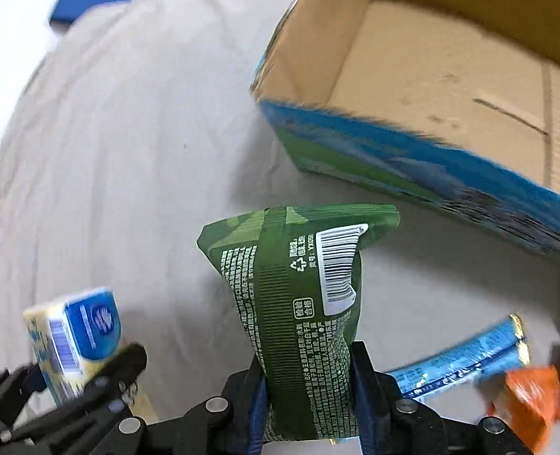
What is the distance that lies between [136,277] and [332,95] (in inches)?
7.78

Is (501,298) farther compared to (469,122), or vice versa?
(469,122)

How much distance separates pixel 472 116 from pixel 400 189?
0.090 meters

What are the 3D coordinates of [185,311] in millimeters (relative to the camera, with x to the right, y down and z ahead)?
(-68, 57, 194)

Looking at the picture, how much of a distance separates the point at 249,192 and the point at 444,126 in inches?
5.55

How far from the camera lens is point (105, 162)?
0.246 m

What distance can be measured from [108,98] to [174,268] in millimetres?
224

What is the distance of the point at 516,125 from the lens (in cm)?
15.6

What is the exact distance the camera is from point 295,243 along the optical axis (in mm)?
87

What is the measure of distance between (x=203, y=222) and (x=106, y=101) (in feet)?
0.701

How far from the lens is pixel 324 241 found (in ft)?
0.280

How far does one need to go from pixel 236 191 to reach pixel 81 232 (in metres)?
0.167

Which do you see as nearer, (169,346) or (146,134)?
(169,346)

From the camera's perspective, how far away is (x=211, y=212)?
0.204 metres

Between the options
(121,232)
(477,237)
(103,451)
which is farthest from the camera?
(121,232)

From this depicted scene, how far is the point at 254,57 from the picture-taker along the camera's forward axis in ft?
0.737

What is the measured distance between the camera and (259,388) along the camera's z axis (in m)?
0.083

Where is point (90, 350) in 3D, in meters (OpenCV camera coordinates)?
(-0.094, 0.054, 0.112)

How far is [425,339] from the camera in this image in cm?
15.2

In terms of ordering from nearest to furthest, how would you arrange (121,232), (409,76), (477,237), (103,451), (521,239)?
1. (103,451)
2. (521,239)
3. (477,237)
4. (409,76)
5. (121,232)

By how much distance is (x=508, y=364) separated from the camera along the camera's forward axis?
0.130 metres

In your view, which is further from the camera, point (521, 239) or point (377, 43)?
point (377, 43)

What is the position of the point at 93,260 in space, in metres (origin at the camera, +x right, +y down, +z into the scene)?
(-0.169, 0.022, 0.227)
